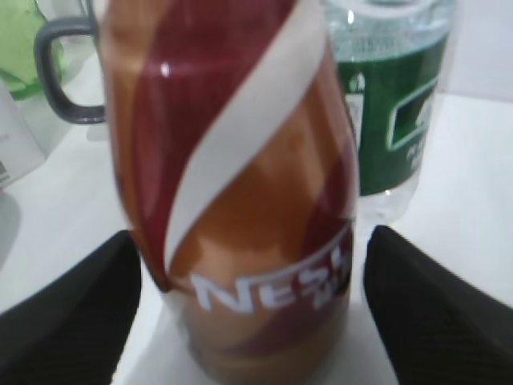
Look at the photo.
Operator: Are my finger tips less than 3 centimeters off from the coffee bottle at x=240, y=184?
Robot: No
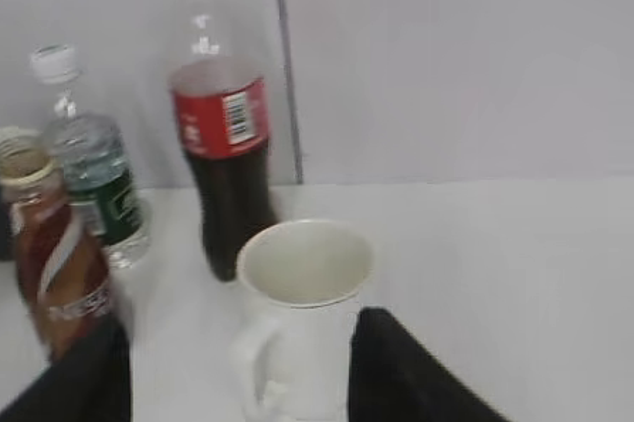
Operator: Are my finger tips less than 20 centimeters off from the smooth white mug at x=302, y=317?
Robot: No
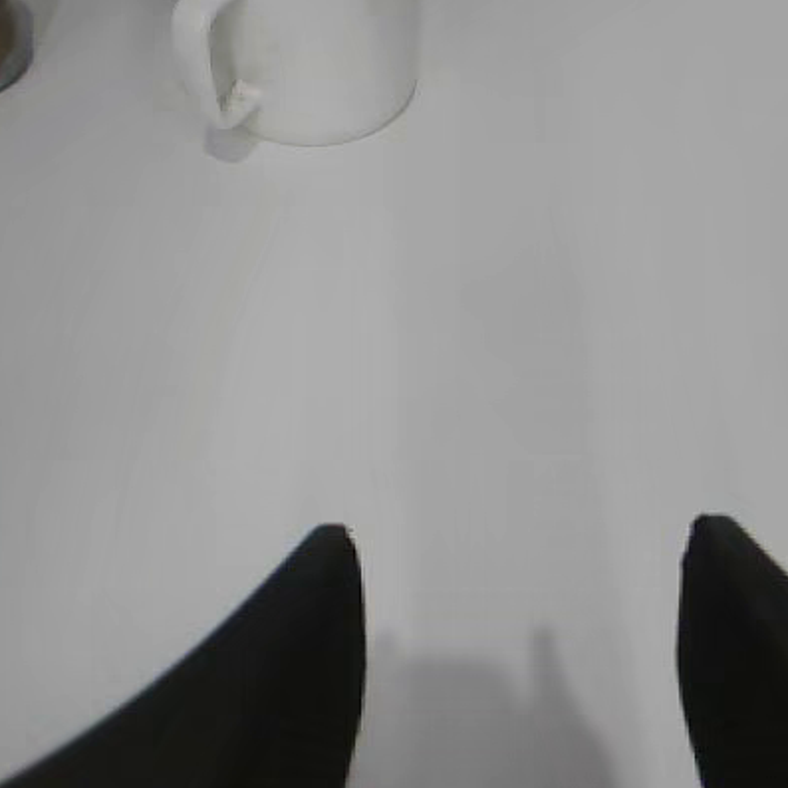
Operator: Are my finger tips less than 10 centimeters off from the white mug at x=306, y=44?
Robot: No
